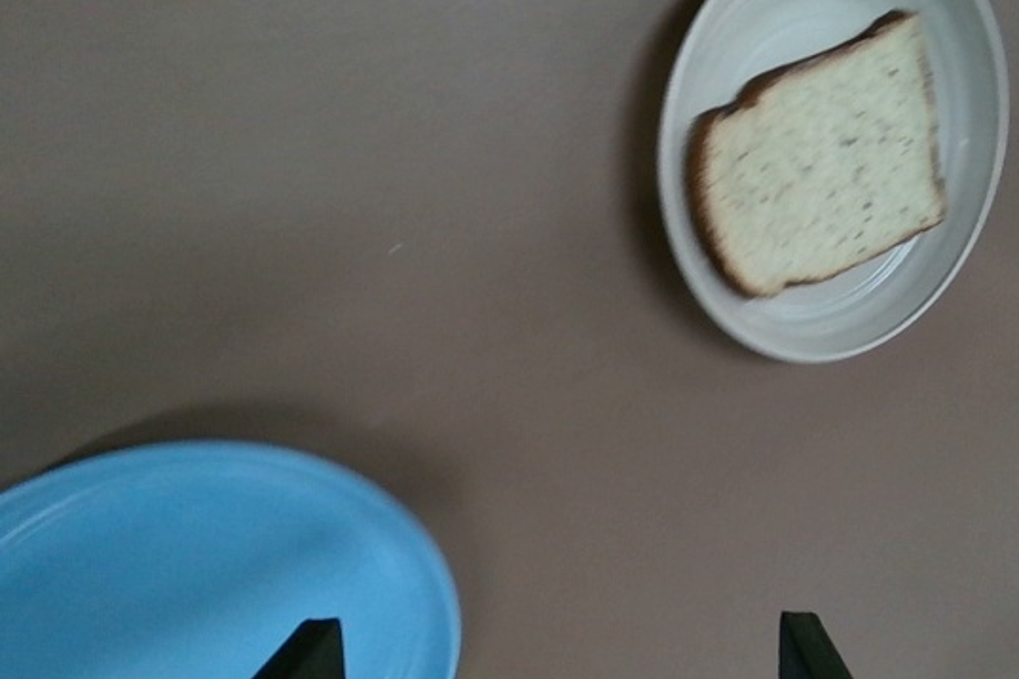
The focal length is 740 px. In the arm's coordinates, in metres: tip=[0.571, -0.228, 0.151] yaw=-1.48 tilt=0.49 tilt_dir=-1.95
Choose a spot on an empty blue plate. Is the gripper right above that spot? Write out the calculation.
Empty blue plate: pixel (192, 592)
Where the gripper would land: (417, 396)
Offset right in the picture ≈ -0.094 m
Offset up in the picture ≈ -0.062 m
Picture right, in the arm's axes = (cos(yaw), sin(yaw)) = (cos(-1.48), sin(-1.48)) = (0.091, -0.996)
Picture up, in the arm's axes = (-sin(yaw), cos(yaw)) = (0.996, 0.091)
Move = offset right × picture right + offset up × picture up = -0.094 × (0.091, -0.996) + (-0.062) × (0.996, 0.091) = (-0.070, 0.088) m
New position = tip + move = (0.571, -0.228) + (-0.070, 0.088) = (0.501, -0.140) m
Length of the move = √((-0.070)² + 0.088²) = 0.112 m
Lined up (within 0.02 m)? 0.112 ≥ 0.02, so no
